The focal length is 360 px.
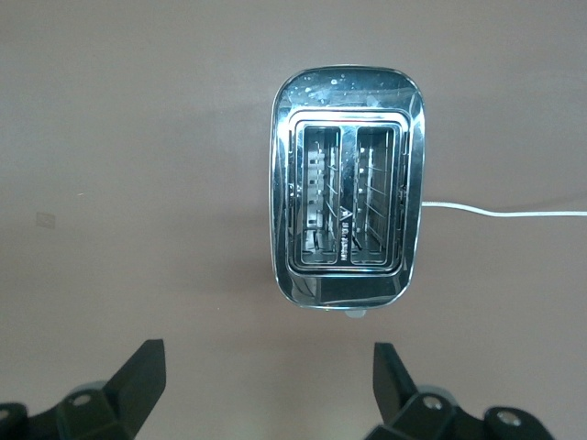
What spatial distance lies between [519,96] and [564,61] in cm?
7.5

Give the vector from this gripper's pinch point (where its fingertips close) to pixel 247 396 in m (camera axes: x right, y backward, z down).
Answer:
(-0.073, -0.446, 0.243)

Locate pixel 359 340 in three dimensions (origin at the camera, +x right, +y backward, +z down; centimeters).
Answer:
(10.7, -58.9, 19.8)

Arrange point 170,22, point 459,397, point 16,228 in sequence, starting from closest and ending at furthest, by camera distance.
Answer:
point 170,22
point 16,228
point 459,397

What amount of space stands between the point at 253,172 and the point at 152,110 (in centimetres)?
17.3

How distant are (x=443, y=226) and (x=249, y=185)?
30.7cm

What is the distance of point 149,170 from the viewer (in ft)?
1.762

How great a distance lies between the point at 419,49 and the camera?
19.76 inches

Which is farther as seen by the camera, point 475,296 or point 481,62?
point 475,296

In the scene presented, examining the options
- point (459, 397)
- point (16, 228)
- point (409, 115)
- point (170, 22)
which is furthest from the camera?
point (459, 397)

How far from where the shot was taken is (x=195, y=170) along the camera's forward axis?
53.7cm

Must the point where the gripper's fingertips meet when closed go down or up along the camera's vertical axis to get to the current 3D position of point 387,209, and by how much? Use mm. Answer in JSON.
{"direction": "up", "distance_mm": 73}

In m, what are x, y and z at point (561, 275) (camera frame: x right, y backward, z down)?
(0.427, -0.564, 0.087)

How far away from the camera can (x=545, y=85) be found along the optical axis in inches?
20.08

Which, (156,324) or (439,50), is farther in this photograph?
(156,324)

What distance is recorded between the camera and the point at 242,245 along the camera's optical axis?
55.9cm

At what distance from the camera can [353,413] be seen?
24.25 inches

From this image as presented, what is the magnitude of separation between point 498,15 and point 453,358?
0.532 meters

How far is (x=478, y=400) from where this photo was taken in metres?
0.609

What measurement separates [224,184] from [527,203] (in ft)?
1.534

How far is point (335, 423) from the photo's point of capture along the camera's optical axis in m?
0.619

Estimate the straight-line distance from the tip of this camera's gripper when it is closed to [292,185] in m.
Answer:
0.217

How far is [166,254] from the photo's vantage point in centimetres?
56.2

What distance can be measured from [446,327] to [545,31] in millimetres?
464

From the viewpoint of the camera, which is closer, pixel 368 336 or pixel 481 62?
pixel 481 62

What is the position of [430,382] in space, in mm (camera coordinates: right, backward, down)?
(231, -603, 276)

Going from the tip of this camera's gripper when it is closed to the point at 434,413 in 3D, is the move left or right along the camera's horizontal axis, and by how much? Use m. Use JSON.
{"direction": "right", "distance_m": 0.050}
